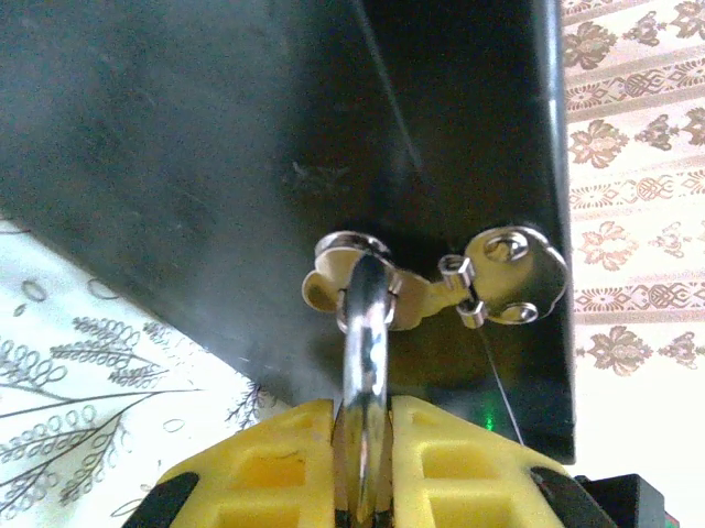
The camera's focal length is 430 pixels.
How far must the arm move sideways so the gripper is aligned with the hasp @ column 410, row 301 in cm? Number only. Positive means right.
=> +0.8
Camera frame question: should the TCP go up or down to point at the hasp @ column 410, row 301?
=> up
